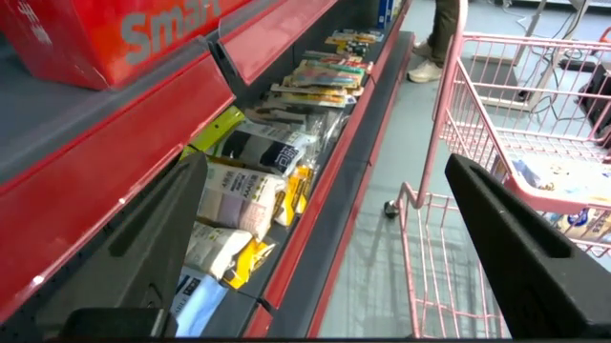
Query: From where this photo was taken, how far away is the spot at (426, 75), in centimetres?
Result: 191.2
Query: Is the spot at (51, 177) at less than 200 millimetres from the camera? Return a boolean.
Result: True
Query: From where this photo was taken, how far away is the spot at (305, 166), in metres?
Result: 0.649
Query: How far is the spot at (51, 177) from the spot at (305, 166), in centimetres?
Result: 52.2
